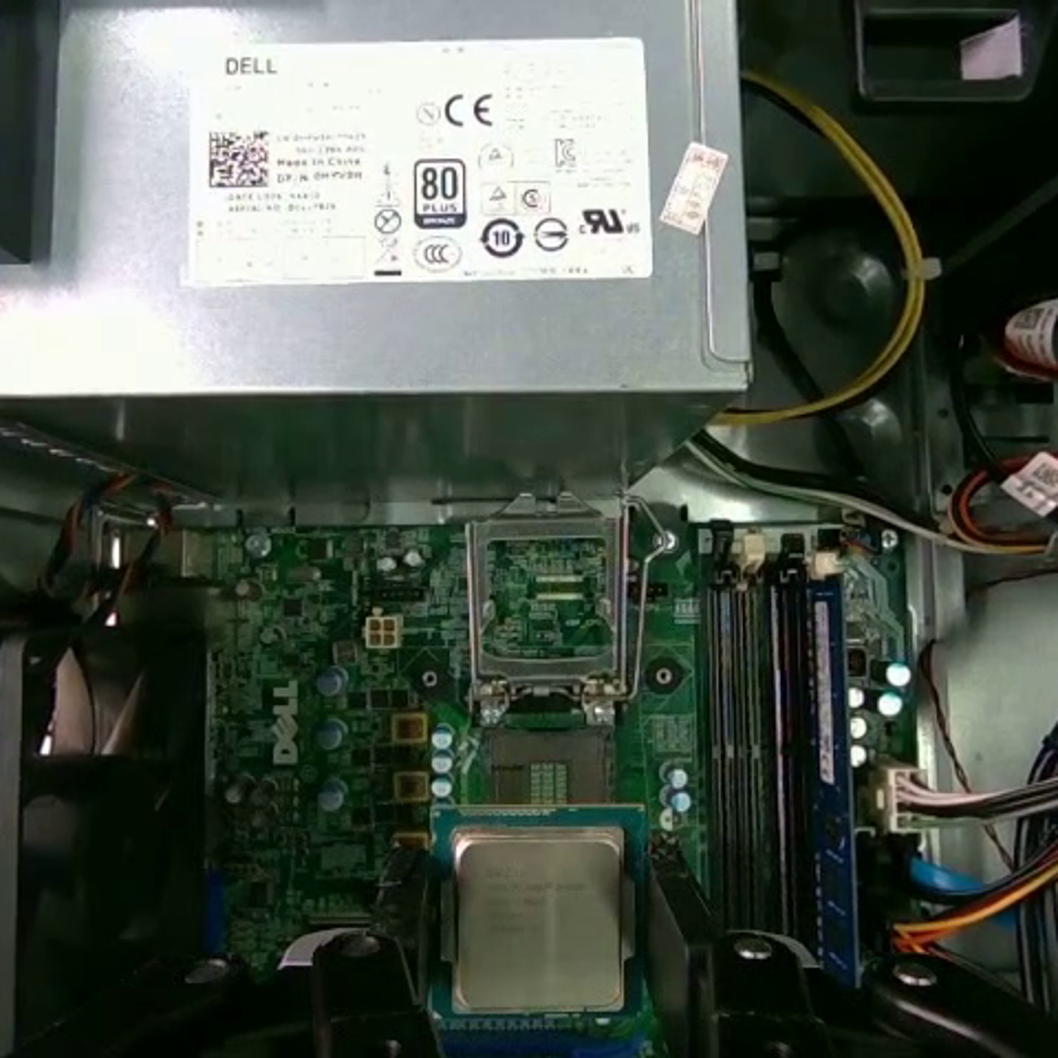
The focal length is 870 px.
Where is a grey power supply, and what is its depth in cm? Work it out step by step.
Location: (358, 219)
Edges: (49, 250), (743, 250)
Size in the image = 743 - 49 = 694 px
Actual size ≈ 11.7 cm
Distance from the camera = focal length * actual size / size in the image = 870 * 11.7 / 694 = 14.7 cm
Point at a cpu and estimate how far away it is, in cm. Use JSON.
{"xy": [536, 922], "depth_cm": 14.7}
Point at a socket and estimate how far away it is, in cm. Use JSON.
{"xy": [545, 765], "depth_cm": 27.8}
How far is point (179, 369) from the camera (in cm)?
14.5
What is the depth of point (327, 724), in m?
0.279
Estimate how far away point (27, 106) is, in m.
0.146
